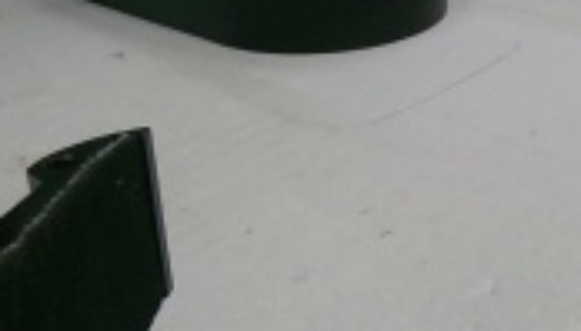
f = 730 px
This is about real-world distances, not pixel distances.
What distance is there between pixel (75,55) and pixel (372,269)?
The actual distance between pixel (75,55) and pixel (372,269) is close to 25.1 cm.

What's nearer the camera in this picture, pixel (399,148) or pixel (542,58)?
Pixel (399,148) and pixel (542,58) differ in depth, and the closer of them is pixel (399,148).

What distance separates pixel (542,58) from pixel (275,315)?
Measured point to point, pixel (542,58) and pixel (275,315) are 21.2 cm apart.

